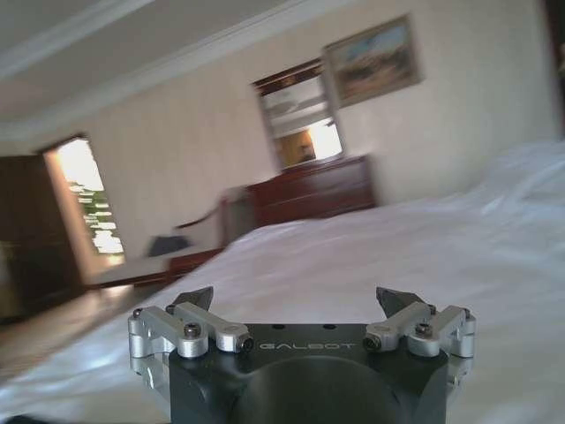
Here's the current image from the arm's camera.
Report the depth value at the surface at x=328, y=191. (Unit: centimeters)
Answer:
303.2
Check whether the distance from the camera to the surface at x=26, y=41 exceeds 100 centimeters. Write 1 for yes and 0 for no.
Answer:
1
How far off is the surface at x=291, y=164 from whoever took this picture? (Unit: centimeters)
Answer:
350.4
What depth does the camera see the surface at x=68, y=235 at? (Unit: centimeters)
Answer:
458.3
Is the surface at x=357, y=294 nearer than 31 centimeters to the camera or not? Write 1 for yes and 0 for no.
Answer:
0
